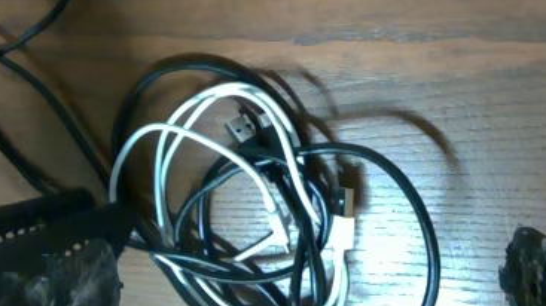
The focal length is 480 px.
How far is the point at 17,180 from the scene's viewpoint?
29.5 centimetres

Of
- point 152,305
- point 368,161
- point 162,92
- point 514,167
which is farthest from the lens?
point 152,305

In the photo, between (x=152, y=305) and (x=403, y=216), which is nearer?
(x=403, y=216)

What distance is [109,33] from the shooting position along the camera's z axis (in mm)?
245

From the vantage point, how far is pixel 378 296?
0.745 feet

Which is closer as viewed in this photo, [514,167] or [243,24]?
[514,167]

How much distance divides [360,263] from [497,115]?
0.091 meters

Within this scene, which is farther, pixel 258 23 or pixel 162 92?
pixel 162 92

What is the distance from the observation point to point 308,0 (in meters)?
0.203

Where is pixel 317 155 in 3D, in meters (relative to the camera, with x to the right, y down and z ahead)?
(0.021, 0.001, 0.220)

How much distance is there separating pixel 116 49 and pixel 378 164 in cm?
14.3

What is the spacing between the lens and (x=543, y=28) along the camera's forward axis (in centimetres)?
17.3

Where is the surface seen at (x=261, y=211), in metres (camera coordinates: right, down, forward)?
(-0.005, 0.028, 0.239)

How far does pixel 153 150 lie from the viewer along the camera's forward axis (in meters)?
0.252

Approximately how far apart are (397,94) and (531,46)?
54mm

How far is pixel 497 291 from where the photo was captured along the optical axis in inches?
8.11

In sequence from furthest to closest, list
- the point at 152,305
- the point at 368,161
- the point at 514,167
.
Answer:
1. the point at 152,305
2. the point at 368,161
3. the point at 514,167

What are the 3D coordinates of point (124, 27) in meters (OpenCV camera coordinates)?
(-0.074, -0.063, 0.241)

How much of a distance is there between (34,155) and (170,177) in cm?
9.0

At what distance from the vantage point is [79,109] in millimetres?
264

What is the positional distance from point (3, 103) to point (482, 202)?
26.1 centimetres

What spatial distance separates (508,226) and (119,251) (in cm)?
17.5

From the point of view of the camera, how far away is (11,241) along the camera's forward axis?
20.2cm
